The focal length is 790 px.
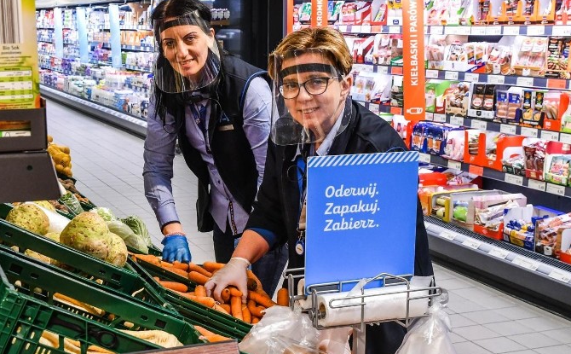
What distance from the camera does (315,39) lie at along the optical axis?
83.7 inches

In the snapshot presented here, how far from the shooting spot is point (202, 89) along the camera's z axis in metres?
3.04

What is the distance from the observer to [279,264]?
3.24m

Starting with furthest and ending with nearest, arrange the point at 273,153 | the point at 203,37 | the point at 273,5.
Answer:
1. the point at 273,5
2. the point at 203,37
3. the point at 273,153

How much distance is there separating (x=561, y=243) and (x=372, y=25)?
2.73 metres

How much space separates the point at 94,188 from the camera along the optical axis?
8.41m

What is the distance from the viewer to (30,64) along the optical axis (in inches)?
46.9

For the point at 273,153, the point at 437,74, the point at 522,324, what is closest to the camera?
the point at 273,153

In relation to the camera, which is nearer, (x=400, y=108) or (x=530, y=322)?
(x=530, y=322)

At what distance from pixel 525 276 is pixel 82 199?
9.05ft

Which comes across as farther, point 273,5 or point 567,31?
point 273,5

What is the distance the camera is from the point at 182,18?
9.53ft

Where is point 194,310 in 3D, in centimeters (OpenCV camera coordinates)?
(-23, 34, 204)

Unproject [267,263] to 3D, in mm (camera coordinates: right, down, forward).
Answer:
(-74, 349, 3212)

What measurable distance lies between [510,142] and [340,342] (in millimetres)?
4165

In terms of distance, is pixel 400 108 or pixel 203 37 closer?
pixel 203 37

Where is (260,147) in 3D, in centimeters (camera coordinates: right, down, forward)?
(-10, -11, 310)

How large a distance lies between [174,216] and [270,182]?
814 millimetres

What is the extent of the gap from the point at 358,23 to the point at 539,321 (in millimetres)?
3421

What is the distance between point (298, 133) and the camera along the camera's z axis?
223 cm

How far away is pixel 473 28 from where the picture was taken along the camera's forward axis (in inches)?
225

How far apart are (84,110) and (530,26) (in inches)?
482

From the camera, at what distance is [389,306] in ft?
5.37
